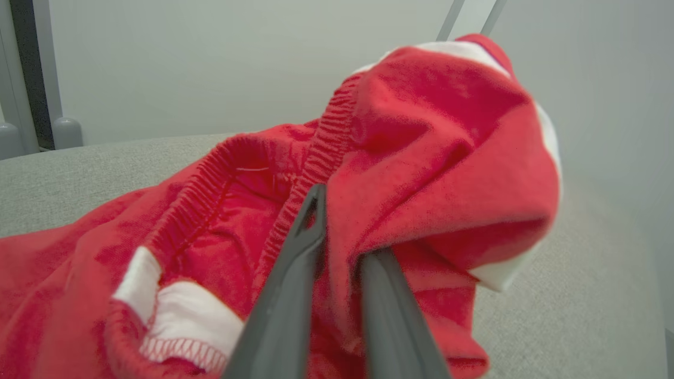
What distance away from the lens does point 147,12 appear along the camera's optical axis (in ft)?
1.464

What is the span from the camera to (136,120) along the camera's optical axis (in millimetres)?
540

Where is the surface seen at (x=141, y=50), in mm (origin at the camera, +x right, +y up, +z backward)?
(-332, 236, -476)

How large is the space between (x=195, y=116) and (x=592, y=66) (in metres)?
0.935

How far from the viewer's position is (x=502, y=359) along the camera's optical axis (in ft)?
0.646

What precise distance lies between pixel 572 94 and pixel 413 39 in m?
0.469

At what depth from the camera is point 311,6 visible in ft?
2.037

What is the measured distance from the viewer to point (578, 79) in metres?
0.694

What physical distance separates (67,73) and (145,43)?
4.88 inches

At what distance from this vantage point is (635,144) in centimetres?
63.2

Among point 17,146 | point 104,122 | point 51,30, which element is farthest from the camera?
point 104,122

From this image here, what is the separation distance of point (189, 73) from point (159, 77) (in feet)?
0.176

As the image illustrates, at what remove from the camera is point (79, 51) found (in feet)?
1.386

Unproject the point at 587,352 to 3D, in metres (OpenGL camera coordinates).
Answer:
(0.202, -0.132, -0.228)

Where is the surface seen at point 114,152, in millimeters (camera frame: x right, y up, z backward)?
(-225, 38, -289)

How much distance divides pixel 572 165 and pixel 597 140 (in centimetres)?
7.8

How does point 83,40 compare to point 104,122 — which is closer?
point 83,40

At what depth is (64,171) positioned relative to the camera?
0.250m

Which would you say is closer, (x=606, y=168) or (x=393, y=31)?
(x=606, y=168)

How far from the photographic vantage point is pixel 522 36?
77.8 centimetres

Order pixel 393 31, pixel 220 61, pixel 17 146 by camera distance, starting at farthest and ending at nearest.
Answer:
pixel 393 31 → pixel 220 61 → pixel 17 146

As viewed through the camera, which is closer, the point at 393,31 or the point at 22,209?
the point at 22,209

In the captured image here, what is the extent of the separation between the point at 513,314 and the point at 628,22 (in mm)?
790
